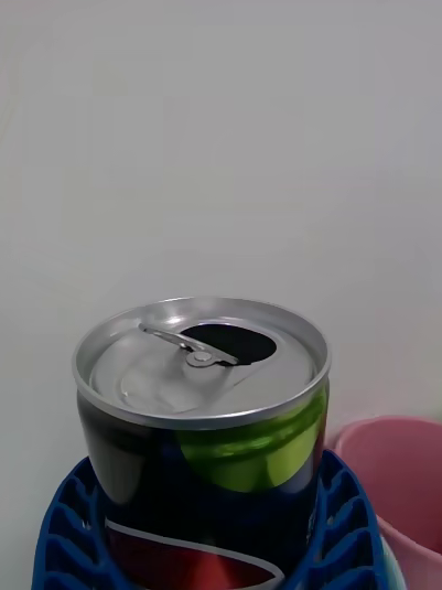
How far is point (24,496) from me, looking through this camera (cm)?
Looks like 25.0 cm.
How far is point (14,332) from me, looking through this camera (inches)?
The camera is 8.8 in from point (14,332).
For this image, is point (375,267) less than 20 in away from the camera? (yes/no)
yes
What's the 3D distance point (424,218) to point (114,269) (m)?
Just about 0.230 m.
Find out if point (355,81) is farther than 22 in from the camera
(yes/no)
no
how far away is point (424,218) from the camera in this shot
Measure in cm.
It's 32.2 cm away.
